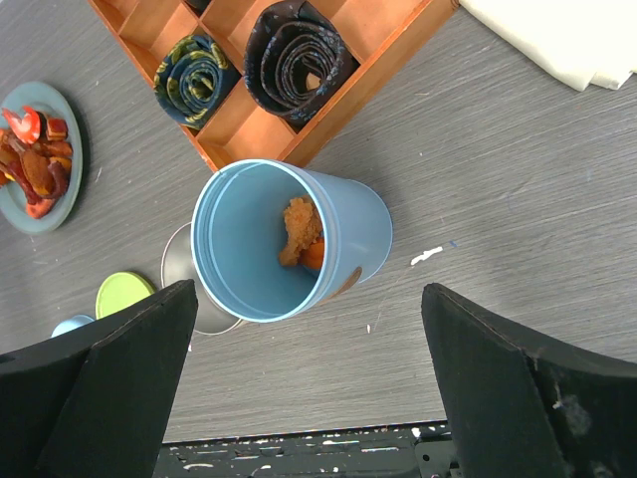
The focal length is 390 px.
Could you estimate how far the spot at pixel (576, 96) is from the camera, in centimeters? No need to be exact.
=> 30cm
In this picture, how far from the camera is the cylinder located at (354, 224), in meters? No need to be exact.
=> 0.27m
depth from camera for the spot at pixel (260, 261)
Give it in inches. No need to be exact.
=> 13in
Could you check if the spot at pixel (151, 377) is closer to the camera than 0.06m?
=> No
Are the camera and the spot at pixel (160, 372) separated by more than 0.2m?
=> No
